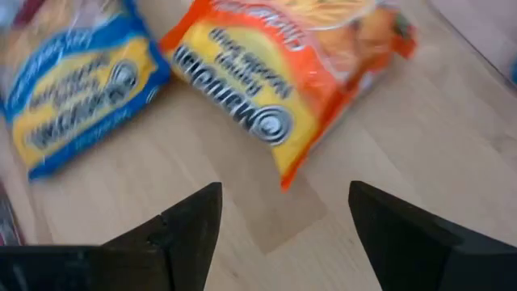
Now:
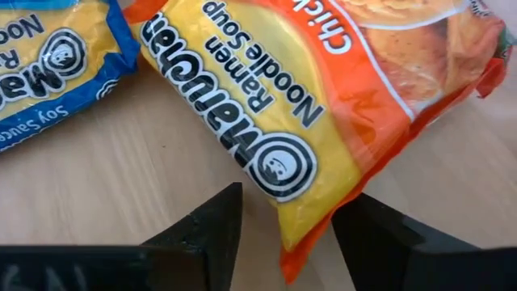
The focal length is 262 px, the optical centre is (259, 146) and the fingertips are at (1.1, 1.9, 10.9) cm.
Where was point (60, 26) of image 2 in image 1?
[120, 58]
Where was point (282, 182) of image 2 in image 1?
[273, 133]
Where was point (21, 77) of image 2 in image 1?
[101, 94]
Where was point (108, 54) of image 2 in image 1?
[151, 72]
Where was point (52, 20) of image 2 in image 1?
[114, 56]
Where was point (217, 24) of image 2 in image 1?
[220, 44]
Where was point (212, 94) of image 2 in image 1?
[224, 90]
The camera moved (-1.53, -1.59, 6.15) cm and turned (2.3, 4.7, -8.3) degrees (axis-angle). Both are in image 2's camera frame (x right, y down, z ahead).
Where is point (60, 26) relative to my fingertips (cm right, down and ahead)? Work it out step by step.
Same point in image 1: (120, 58)
Lens distortion: small
Corrected for the turn = (120, 58) rotated by (-2.3, -4.7, 8.3) degrees = (108, 45)
Disparity in x = 108 - 60 = 48 px
Pixels from centre = 108 - 259 = -151 px
Depth = (focal length * move right - pixels from centre * move ahead) / disparity = (262 * (-1.53) - (-151) * 6.15) / 48 = (-400.86 - (-928.65)) / 48 = 527.79 / 48 = 11.0 cm
Right of the camera ≈ -8.5 cm
Down from the camera ≈ -5.1 cm
Offset = (right, down, depth) - fingertips = (-8.5, -5.1, 11.0) - (1.1, 1.9, 10.9) = (-9.6, -7.0, 0.1) cm
Would closing now pinch that exact spot? no
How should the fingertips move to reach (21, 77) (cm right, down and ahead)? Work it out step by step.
Same point in image 1: (101, 94)
Lens distortion: small
Corrected for the turn = (101, 94) rotated by (-2.3, -4.7, 8.3) degrees = (81, 78)
Disparity in x = 81 - 21 = 60 px
Pixels from centre = 81 - 259 = -178 px
Depth = (focal length * move right - pixels from centre * move ahead) / disparity = (262 * (-1.53) - (-178) * 6.15) / 60 = (-400.86 - (-1094.7)) / 60 = 693.84 / 60 = 11.6 cm
Right of the camera ≈ -10.7 cm
Down from the camera ≈ -3.1 cm
Offset = (right, down, depth) - fingertips = (-10.7, -3.1, 11.6) - (1.1, 1.9, 10.9) = (-11.8, -5.0, 0.7) cm
Would closing now pinch that exact spot? no
